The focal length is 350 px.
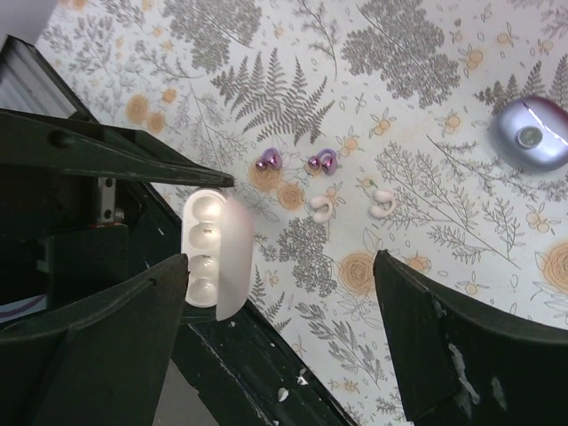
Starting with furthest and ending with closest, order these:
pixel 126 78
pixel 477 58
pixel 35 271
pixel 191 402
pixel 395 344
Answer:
pixel 126 78 → pixel 191 402 → pixel 477 58 → pixel 35 271 → pixel 395 344

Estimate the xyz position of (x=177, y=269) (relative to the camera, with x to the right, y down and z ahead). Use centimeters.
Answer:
(-4.1, 2.0, 13.5)

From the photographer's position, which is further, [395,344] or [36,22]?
[36,22]

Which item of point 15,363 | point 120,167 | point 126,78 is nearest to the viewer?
point 15,363

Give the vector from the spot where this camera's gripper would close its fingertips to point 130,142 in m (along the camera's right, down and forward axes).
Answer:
(-0.082, -0.059, 0.038)

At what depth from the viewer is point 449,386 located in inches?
3.27

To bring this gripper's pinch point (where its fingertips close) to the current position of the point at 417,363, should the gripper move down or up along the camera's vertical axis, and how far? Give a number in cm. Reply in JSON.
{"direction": "down", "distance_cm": 2.4}

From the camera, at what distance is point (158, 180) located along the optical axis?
16.9 cm

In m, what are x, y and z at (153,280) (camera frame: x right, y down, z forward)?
(-0.042, 0.020, 0.111)

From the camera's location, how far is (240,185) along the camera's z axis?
0.40 metres

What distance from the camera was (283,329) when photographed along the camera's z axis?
36.8cm

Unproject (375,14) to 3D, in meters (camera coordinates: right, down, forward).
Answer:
(0.091, -0.202, 0.345)

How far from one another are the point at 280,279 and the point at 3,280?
0.796ft

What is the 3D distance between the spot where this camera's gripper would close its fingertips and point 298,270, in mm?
219

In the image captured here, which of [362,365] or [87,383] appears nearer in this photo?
[87,383]

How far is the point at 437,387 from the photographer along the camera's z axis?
0.292ft

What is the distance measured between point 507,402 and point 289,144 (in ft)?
1.09

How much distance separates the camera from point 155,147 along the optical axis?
20.6cm

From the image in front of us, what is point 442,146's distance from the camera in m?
0.32

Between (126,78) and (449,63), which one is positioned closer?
(449,63)

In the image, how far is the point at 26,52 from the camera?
575 millimetres

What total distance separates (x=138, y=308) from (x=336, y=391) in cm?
29.9

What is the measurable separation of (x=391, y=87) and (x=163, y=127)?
0.28m

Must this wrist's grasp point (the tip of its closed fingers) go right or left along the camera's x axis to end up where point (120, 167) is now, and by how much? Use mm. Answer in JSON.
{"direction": "left", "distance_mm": 75}

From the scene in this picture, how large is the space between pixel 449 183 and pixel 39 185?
12.02 inches

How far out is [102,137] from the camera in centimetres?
19.2

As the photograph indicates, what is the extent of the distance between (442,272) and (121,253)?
0.26 meters
